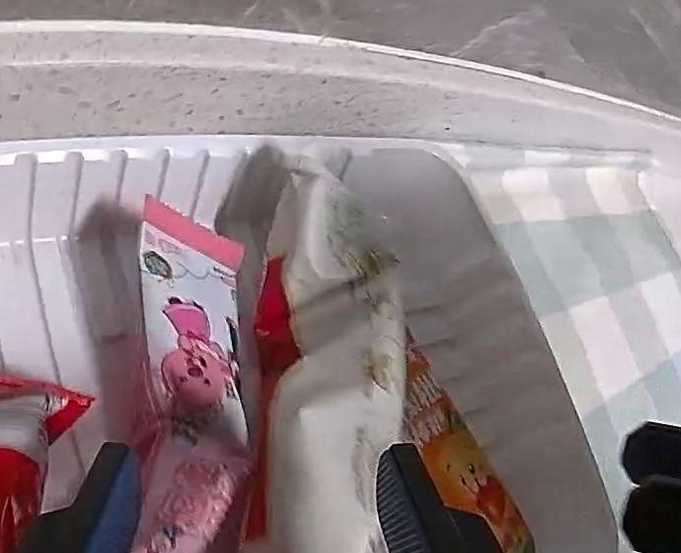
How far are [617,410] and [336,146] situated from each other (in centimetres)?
18.9

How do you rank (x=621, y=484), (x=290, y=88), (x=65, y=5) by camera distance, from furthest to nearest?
1. (x=621, y=484)
2. (x=290, y=88)
3. (x=65, y=5)

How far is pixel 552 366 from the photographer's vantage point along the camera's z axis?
0.205m

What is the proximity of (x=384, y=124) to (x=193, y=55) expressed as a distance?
80 millimetres

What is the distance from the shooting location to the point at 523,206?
299mm

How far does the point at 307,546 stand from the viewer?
13.3 centimetres

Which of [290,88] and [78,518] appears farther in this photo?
[290,88]

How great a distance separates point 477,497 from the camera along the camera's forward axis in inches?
7.76

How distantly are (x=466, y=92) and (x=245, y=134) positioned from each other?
0.090m

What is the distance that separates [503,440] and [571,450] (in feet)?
0.086

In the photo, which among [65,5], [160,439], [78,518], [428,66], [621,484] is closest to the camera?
[78,518]

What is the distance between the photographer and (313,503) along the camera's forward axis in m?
0.138

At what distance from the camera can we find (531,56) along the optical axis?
0.214 meters

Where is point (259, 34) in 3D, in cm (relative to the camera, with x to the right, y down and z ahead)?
(-2.0, -6.5, 15.3)

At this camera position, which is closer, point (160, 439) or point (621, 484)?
point (160, 439)

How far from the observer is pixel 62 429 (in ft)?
0.457

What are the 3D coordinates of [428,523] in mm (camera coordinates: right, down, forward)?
(14, 36, 86)

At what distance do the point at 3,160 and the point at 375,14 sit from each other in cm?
10.8

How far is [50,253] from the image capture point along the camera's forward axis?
0.149m

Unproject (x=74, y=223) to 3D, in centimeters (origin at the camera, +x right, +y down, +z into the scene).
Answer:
(-7.0, -1.5, 15.1)

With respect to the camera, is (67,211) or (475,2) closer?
(67,211)

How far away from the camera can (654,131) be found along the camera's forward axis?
334 mm

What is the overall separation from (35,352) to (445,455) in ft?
0.443
